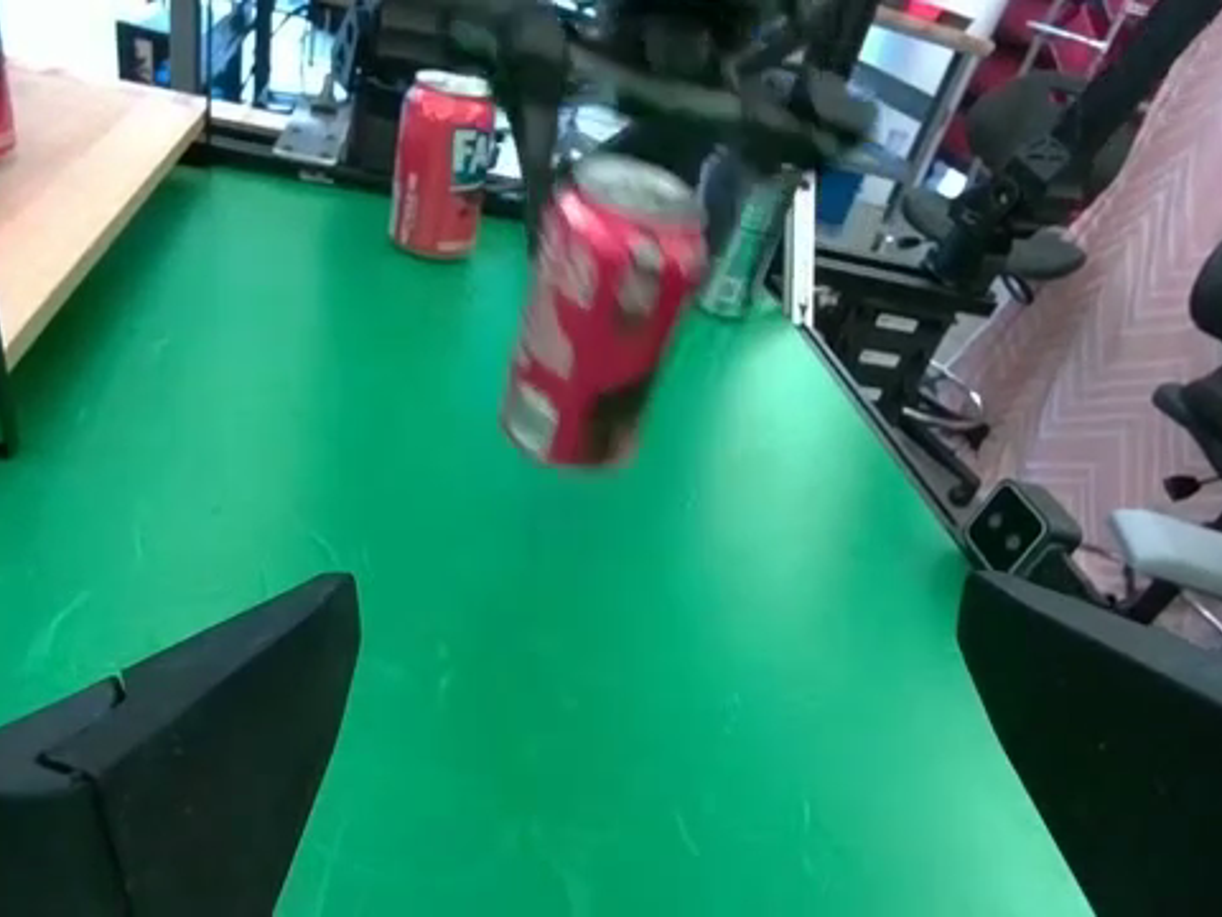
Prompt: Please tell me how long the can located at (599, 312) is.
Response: Approximately 132 millimetres.

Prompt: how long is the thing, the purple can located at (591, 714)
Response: I'd need a view that shows the purple can, and this one doesn't.

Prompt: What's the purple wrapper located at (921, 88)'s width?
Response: I can't tell, because I don't see any purple wrapper.

